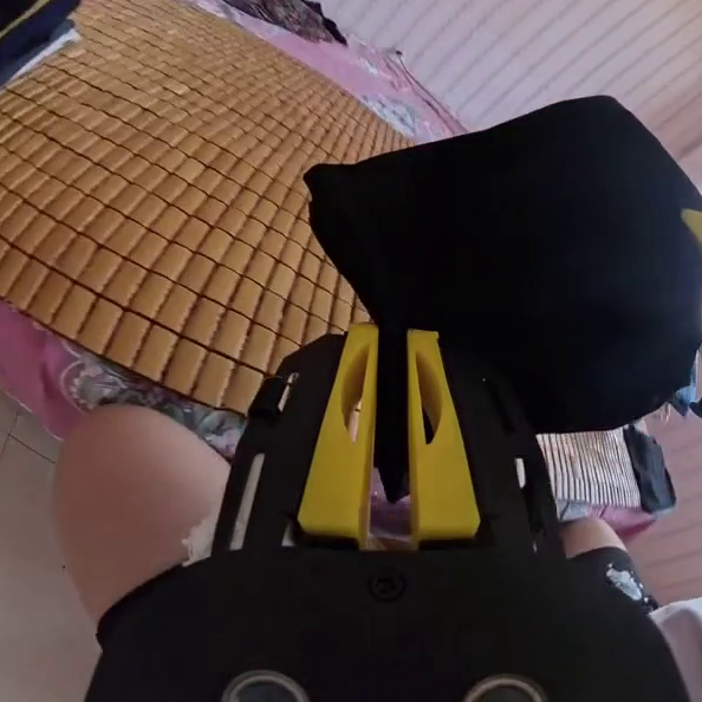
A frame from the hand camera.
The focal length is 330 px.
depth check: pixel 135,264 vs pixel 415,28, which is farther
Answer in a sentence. Pixel 415,28 is deeper.
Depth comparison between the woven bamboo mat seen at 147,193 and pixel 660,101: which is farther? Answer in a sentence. The farther one is pixel 660,101.
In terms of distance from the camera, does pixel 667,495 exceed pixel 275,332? Yep.
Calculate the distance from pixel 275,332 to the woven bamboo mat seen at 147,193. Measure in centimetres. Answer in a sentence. They're about 20.2 cm apart.
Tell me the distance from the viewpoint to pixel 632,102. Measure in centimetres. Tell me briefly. Maybe 123.5 cm.
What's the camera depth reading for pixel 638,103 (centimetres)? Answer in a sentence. It's about 122.1 cm away.
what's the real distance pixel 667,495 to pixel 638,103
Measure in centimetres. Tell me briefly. Roughly 233.3 cm.
